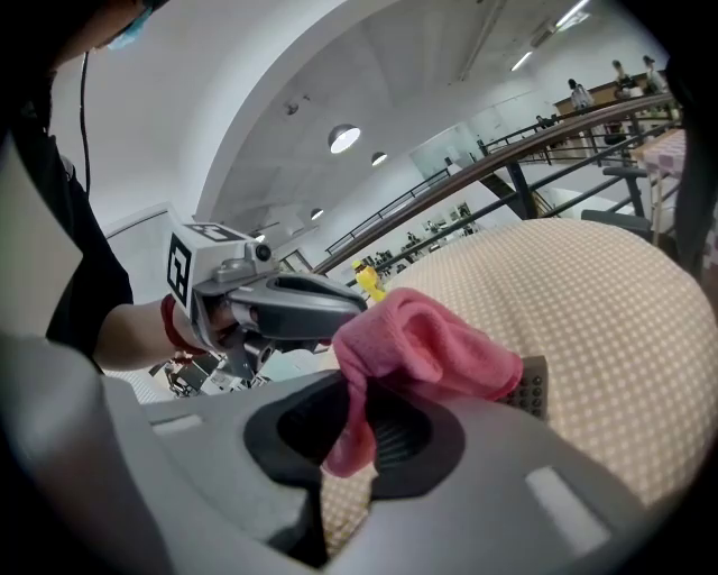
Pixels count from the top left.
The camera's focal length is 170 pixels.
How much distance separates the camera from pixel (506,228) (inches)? 19.7
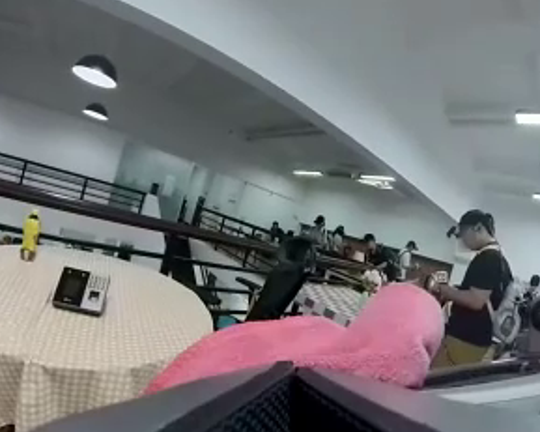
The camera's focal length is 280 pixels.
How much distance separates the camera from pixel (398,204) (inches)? 255.0
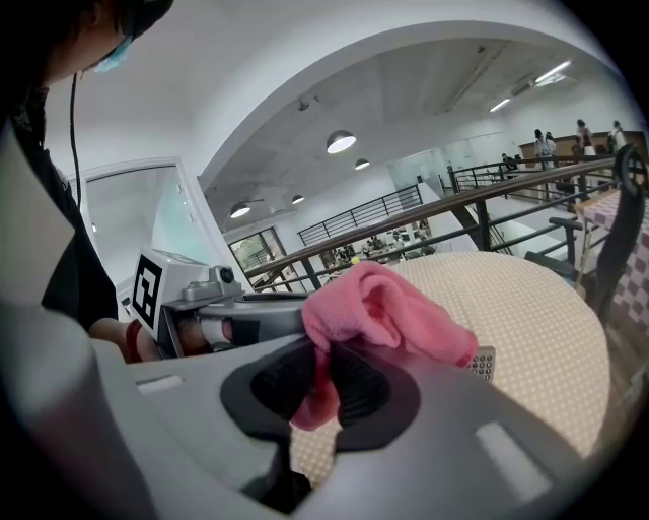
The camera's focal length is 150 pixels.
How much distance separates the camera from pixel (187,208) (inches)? 48.9
